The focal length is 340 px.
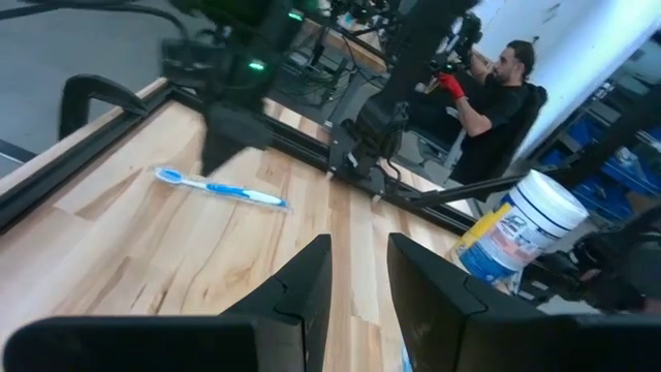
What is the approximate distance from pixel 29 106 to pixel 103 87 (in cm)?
152.9

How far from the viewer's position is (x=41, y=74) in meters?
1.70

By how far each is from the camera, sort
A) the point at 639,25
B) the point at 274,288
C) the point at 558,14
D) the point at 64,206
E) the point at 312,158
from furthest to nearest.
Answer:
the point at 558,14, the point at 639,25, the point at 312,158, the point at 64,206, the point at 274,288

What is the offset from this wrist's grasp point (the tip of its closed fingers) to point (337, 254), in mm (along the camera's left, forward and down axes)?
(3, 385, 78)

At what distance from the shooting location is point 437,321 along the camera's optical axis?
0.227 feet

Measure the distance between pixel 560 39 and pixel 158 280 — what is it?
512.3 centimetres

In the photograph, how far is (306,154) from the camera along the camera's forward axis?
2.087 feet

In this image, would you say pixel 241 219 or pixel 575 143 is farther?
pixel 575 143

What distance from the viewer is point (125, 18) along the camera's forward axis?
2.55 meters

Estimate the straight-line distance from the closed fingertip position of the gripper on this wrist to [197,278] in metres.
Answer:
0.30

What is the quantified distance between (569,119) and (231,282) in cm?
543.7

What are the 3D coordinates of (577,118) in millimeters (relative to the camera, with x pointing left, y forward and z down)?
(-3292, 4445, -950)

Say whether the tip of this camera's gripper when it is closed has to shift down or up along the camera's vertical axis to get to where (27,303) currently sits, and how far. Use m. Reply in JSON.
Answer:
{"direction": "down", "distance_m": 0.073}

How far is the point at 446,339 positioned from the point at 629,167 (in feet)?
19.30

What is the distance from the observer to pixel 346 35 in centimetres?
176.9

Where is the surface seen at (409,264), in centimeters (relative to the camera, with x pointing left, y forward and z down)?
(-1.9, 8.3, 1.9)

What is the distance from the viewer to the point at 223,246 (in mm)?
405

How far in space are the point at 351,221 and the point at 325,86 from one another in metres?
2.52

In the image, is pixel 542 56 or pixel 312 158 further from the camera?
pixel 542 56

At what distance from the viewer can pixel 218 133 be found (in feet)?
0.95

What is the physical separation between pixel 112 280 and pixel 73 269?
33 millimetres

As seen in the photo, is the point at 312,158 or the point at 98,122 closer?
the point at 98,122

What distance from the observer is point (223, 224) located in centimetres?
43.0

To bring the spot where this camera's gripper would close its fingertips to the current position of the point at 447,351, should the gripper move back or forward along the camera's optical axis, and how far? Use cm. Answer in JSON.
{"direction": "back", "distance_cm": 4.5}

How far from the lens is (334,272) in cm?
46.5

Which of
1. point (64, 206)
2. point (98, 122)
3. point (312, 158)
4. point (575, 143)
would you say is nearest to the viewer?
point (64, 206)

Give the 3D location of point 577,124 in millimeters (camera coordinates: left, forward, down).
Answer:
(-3280, 4428, -864)
